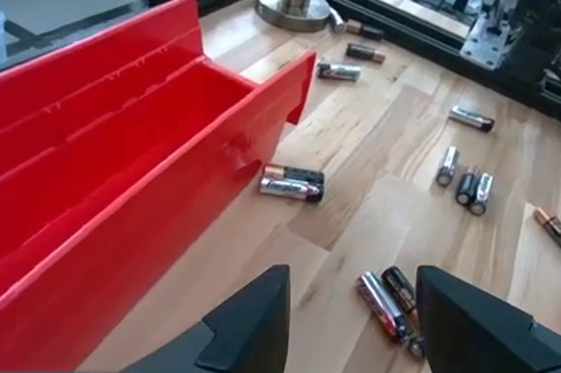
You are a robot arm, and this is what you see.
Can you confirm the jaws are lined up with the silvery battery @ (331, 70) to within 2 cm? (Y/N) N.
In the direction the gripper is pointing, how far off is the silvery battery @ (331, 70), in cm? Use a full sentence. For the fingertips to be even with the silvery battery @ (331, 70), the arm must advance 40.7 cm.
